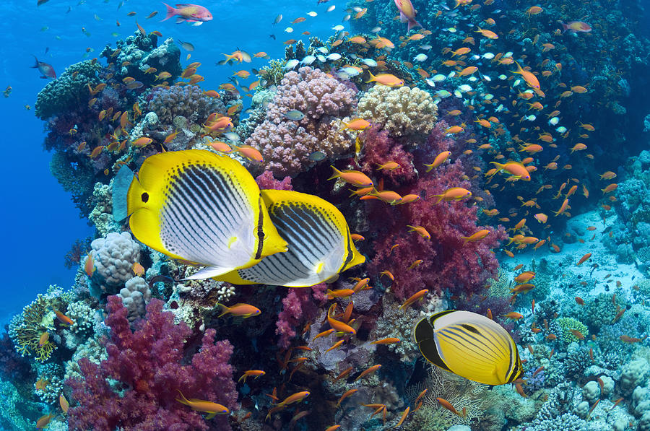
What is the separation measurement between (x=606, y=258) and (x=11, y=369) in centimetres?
1844

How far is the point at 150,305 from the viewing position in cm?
322

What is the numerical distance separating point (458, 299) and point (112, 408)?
14.7 ft

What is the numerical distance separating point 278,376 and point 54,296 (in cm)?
621

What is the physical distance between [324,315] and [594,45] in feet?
60.4

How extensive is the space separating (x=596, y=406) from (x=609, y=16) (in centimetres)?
1822

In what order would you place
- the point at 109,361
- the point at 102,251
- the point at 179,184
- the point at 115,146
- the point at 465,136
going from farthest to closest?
1. the point at 465,136
2. the point at 115,146
3. the point at 102,251
4. the point at 109,361
5. the point at 179,184

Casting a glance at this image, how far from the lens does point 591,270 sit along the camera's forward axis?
11.9 m

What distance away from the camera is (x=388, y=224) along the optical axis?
14.5ft

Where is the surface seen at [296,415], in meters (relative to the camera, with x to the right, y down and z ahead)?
(-0.31, 2.19, 3.65)

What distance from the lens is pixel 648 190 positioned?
13.7 m

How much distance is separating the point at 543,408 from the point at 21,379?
1158cm

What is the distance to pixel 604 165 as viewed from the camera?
1573cm

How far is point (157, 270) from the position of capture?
14.9 ft

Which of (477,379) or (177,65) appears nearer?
(477,379)

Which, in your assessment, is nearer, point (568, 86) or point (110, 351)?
point (110, 351)

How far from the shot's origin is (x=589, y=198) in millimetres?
15266

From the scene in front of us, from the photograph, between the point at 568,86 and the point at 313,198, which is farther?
the point at 568,86

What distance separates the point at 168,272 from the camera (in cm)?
427

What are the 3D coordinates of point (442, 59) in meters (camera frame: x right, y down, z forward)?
(4.96, -6.59, 14.12)

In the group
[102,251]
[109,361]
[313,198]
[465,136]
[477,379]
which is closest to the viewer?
[313,198]

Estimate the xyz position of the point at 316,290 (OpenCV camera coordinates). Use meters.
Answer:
(-0.09, 0.82, 3.67)

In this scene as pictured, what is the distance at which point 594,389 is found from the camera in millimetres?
6688
